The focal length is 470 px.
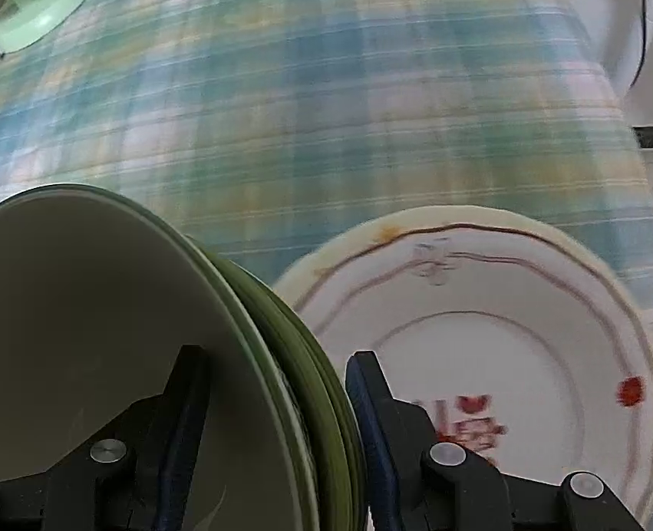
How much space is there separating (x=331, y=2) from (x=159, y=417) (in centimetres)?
35.9

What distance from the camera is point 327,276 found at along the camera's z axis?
213mm

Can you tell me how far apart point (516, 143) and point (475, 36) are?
0.099 m

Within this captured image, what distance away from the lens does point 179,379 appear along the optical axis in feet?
0.320

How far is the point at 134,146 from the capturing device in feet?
1.077

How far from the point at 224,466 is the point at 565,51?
0.337 meters

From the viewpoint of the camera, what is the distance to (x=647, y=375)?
6.48 inches

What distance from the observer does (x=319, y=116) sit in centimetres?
30.4

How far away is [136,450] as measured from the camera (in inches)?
3.01

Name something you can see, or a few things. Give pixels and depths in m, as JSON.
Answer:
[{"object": "plaid table", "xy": [318, 40], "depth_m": 0.331}]

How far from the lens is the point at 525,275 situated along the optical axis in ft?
0.644

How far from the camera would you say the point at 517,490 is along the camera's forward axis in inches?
2.98

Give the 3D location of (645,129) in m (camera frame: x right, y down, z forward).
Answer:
(0.799, -0.318, 0.938)

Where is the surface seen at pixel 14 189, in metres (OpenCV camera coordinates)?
(-0.266, -0.063, 0.339)

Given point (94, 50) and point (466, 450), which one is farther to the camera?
point (94, 50)

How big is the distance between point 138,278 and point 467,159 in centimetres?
21.9

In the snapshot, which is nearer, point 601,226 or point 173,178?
point 601,226
